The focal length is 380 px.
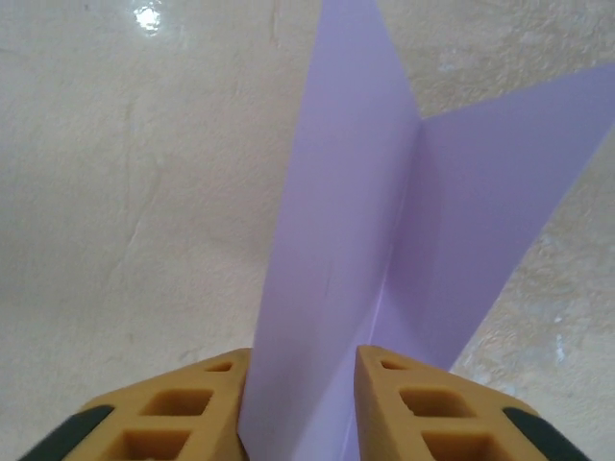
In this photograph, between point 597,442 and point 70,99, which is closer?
point 597,442

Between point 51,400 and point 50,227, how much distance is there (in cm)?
7.7

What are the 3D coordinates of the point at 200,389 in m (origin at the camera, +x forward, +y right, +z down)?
(0.072, -0.020, 0.031)

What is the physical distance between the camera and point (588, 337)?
152mm

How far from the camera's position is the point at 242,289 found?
163 mm

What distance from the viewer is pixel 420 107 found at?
6.33 inches

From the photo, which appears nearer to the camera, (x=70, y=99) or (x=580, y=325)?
(x=580, y=325)

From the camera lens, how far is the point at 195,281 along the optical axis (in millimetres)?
164

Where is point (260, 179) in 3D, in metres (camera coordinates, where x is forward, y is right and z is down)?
(0.164, -0.019, -0.021)

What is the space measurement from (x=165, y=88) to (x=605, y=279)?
203 millimetres

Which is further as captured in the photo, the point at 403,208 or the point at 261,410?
the point at 403,208

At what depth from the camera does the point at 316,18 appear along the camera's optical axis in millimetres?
166

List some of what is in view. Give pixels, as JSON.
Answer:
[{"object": "paper", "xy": [336, 240]}]

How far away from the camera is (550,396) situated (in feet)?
0.498

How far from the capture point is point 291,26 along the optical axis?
6.55 inches

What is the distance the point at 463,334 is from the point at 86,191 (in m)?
0.176

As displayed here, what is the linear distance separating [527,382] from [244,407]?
13.1 cm

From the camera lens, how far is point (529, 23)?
15.9 centimetres
